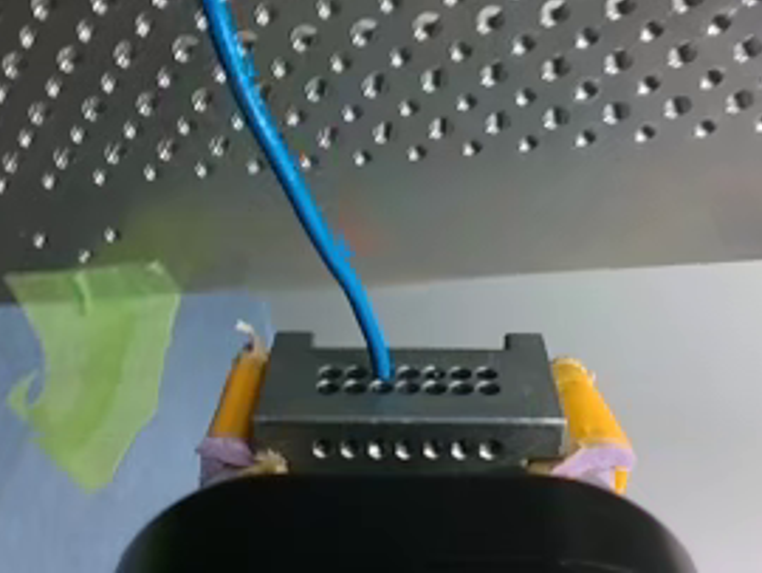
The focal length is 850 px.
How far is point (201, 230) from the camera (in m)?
0.340
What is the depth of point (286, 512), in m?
0.081
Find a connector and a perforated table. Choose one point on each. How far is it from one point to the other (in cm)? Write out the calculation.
Connector: at (410, 438), depth ≈ 11.1 cm
Perforated table: at (670, 52), depth ≈ 27.4 cm
Offset in the image plane ≈ 12.4 cm
Depth offset = 27.4 - 11.1 = 16.3 cm
Straight-line distance = √(offset in the image plane² + depth offset²) = √(12.4² + 16.3²) = 20.5 cm
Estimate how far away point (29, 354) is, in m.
0.523
